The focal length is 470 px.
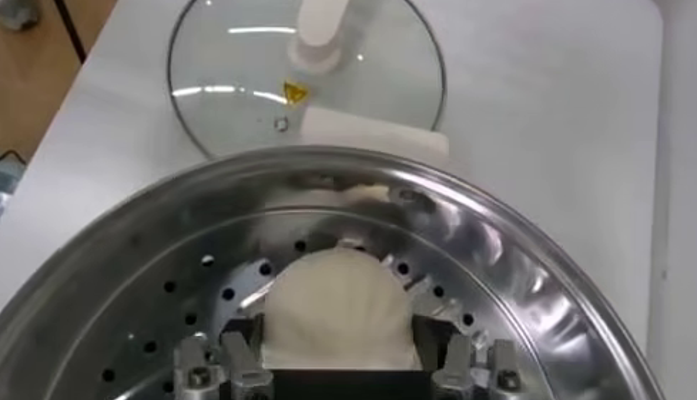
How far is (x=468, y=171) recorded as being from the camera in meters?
0.48

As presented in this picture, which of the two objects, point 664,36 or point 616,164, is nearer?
point 616,164

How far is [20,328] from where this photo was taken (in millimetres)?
173

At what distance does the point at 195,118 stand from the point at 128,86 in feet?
0.25

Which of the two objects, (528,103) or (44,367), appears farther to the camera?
(528,103)

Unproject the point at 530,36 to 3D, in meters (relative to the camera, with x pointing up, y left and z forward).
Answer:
(0.187, -0.208, 0.563)

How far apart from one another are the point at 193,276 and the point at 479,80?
1.299 ft

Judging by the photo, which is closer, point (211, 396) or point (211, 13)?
point (211, 396)

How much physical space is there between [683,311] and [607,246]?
0.267 feet

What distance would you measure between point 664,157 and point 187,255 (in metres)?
0.51

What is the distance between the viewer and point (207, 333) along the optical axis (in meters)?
0.25

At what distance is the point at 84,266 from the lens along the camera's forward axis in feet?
0.62

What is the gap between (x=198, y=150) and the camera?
444 mm

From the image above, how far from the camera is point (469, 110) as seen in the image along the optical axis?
512 mm

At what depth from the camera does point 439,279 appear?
0.27 m

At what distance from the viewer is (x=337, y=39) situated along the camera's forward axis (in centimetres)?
43.7

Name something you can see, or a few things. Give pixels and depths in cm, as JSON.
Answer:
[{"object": "bun", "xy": [339, 312], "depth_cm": 22.1}]

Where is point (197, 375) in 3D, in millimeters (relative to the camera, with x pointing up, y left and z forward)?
(-56, 48, 145)
